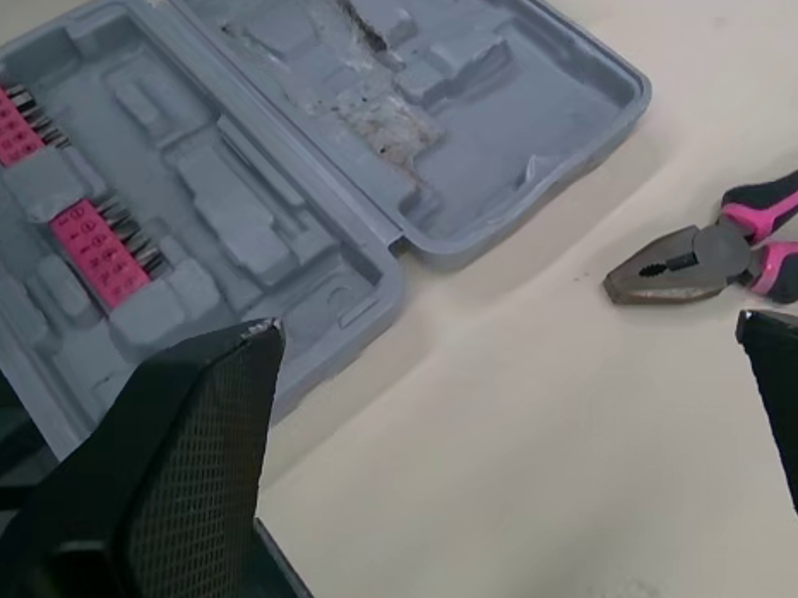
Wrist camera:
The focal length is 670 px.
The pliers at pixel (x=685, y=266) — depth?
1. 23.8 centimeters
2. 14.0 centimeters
1

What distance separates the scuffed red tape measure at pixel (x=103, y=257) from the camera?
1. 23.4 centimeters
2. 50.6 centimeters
1

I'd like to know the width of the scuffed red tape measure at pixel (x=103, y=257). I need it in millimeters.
16 millimeters

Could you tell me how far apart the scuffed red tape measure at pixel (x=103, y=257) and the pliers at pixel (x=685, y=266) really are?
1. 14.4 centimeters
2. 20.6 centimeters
2

